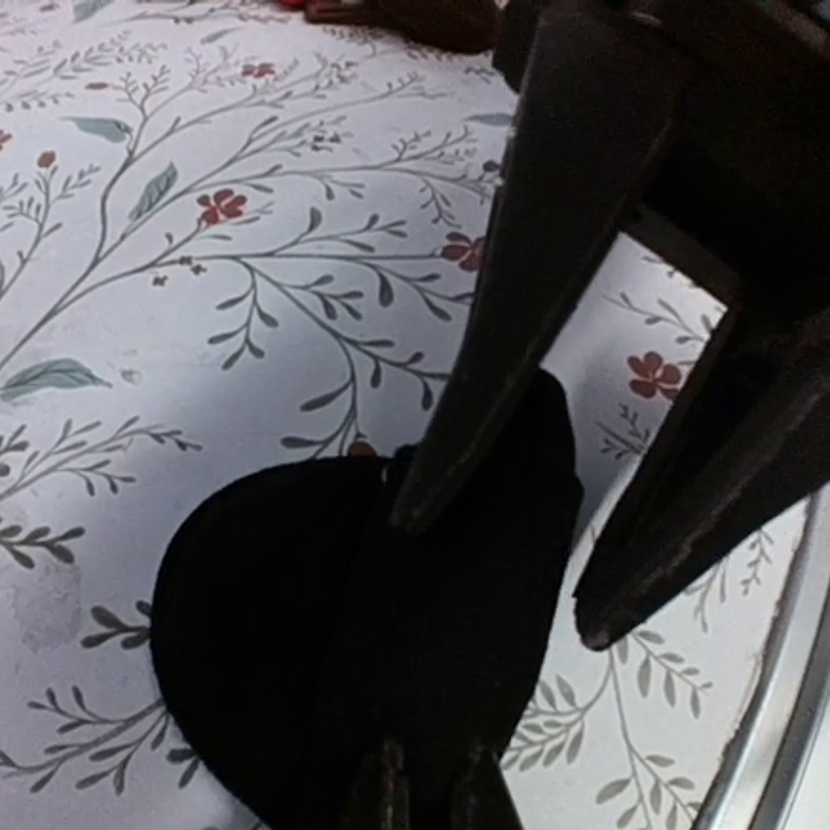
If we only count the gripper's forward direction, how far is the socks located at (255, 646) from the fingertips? 0.8 inches.
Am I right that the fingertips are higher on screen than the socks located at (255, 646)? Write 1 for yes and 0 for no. 0.
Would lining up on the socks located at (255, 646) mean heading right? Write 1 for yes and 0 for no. 0
